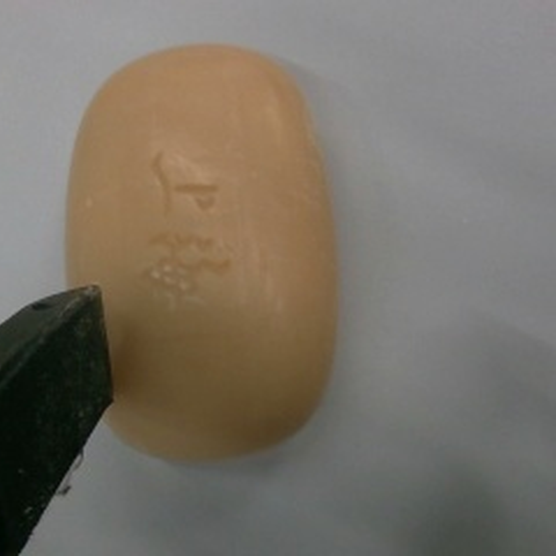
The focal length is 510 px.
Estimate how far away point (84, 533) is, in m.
0.115
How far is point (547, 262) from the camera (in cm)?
11.5
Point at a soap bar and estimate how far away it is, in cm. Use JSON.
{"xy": [202, 244], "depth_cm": 9.7}
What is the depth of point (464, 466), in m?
0.111
